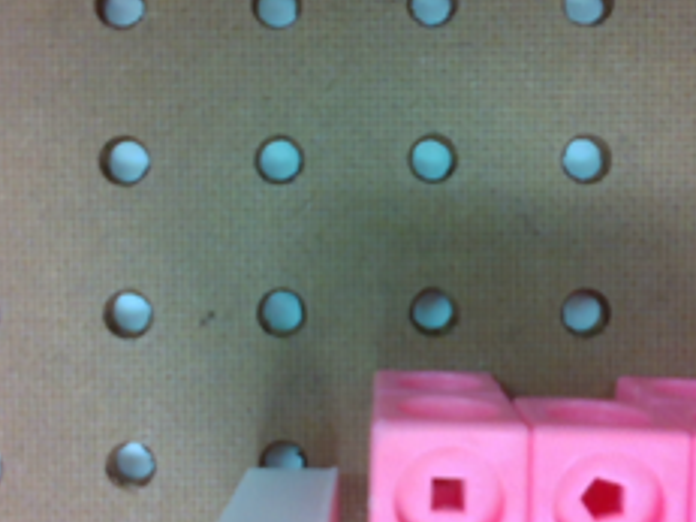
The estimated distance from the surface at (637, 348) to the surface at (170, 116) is 0.085 m.
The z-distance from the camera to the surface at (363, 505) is 0.154 m.
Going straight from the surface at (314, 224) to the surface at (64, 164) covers 0.042 m.
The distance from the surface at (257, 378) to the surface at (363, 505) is 0.027 m.
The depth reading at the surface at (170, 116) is 0.152 m.
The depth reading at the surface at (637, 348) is 0.151 m.
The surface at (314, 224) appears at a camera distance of 0.152 m.
